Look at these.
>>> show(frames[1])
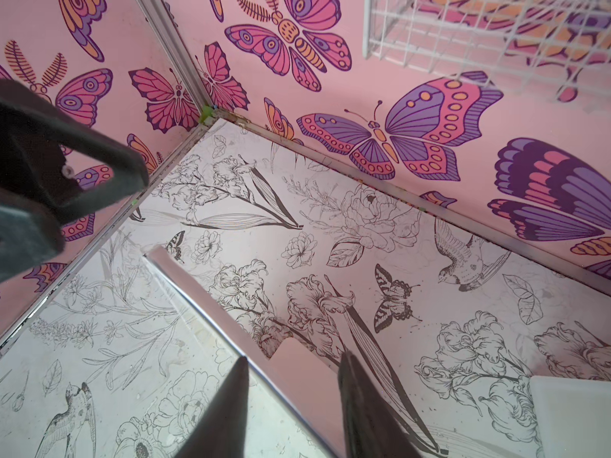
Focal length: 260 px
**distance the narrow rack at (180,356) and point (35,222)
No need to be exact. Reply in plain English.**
Straight line: 406 mm.

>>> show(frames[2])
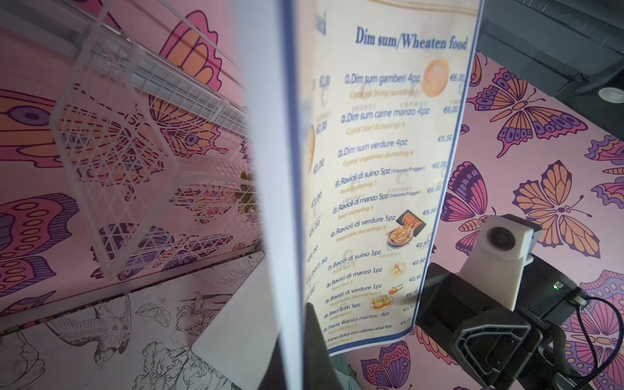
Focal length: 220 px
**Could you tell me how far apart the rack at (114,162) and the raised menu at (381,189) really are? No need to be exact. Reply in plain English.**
315 mm or so.

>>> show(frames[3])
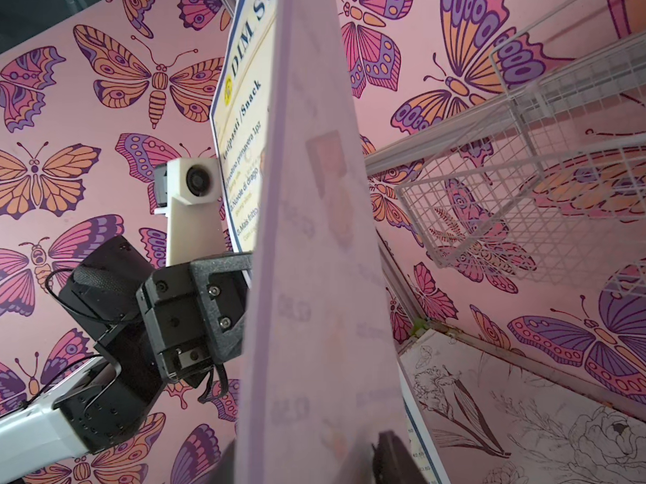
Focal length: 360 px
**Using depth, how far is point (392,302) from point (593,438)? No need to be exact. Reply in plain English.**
Looks like 502 mm.

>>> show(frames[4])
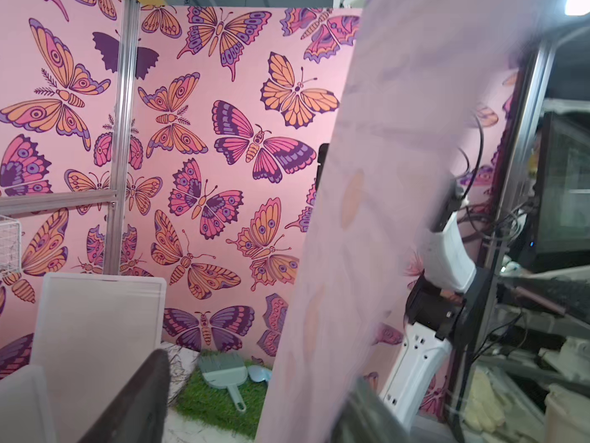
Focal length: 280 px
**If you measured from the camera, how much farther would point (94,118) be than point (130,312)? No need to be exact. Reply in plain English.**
Depth difference is 165 mm.

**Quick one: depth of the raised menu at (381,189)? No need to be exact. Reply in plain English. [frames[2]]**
The camera is 141 mm from the raised menu at (381,189).

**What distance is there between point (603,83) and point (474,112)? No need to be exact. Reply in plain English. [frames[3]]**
It's about 129 mm.

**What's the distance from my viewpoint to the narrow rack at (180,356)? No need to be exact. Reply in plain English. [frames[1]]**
It's roughly 407 mm from the lens.

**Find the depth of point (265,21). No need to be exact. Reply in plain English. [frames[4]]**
Point (265,21) sits about 724 mm away.

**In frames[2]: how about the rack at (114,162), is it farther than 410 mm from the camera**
No.

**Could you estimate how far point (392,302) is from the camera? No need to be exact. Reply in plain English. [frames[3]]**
I'd estimate 929 mm.

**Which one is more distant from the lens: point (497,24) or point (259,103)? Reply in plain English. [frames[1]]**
Point (259,103).

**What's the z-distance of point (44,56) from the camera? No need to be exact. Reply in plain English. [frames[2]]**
About 176 mm from the camera.

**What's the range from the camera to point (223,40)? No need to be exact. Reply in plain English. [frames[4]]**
About 738 mm from the camera.

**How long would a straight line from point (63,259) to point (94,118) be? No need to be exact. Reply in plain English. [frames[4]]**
I'd say 370 mm.

